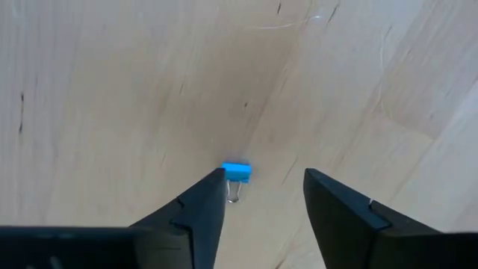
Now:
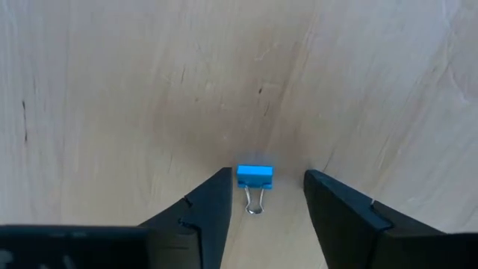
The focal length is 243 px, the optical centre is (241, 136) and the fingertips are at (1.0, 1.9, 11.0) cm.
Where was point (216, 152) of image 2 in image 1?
[204, 152]
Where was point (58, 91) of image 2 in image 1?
[58, 89]
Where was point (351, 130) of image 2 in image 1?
[312, 138]
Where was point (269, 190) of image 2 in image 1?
[246, 184]
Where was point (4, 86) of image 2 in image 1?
[4, 80]
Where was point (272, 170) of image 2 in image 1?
[250, 168]
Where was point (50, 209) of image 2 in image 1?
[36, 202]
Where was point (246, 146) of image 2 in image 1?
[230, 147]
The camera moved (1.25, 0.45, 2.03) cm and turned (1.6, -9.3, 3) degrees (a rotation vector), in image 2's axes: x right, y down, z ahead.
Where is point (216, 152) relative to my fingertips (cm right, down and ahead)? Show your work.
Match in image 1: (204, 152)
Lens distortion: small
Without the rotation = (204, 152) rotated by (-1.6, 9.3, -3) degrees = (245, 159)
Shift in x = 245 - 216 = 29 px
Pixels from centre = 245 - 241 = 4 px
Depth = (focal length * move right - pixels from centre * move ahead) / shift = (243 * 1.25 - 4 * 2.03) / 29 = (303.75 - 8.12) / 29 = 295.63 / 29 = 10.2 cm
Right of the camera = (x - centre x) * depth / focal length = (216 - 241) * 10.2 / 243 = -1.0 cm
Down from the camera = (y - centre y) * depth / focal length = (152 - 136) * 10.2 / 243 = 0.7 cm
From the fingertips = (right, down, depth) - fingertips = (-1.0, 0.7, 10.2) - (1.0, 1.9, 11.0) = (-2.0, -1.2, -0.8) cm
Between the fingers? maybe
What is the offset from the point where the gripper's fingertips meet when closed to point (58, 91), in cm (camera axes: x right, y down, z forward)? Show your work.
Match in image 1: (58, 89)
Lens distortion: small
Without the rotation = (58, 89) rotated by (-1.6, 9.3, -3) degrees = (112, 108)
Shift in x = 112 - 58 = 54 px
Pixels from centre = 112 - 241 = -129 px
Depth = (focal length * move right - pixels from centre * move ahead) / shift = (243 * 1.25 - (-129) * 2.03) / 54 = (303.75 - (-261.87)) / 54 = 565.62 / 54 = 10.5 cm
Right of the camera = (x - centre x) * depth / focal length = (58 - 241) * 10.5 / 243 = -7.9 cm
Down from the camera = (y - centre y) * depth / focal length = (91 - 136) * 10.5 / 243 = -1.9 cm
From the fingertips = (right, down, depth) - fingertips = (-7.9, -1.9, 10.5) - (1.0, 1.9, 11.0) = (-8.9, -3.8, -0.5) cm
Between the fingers? no
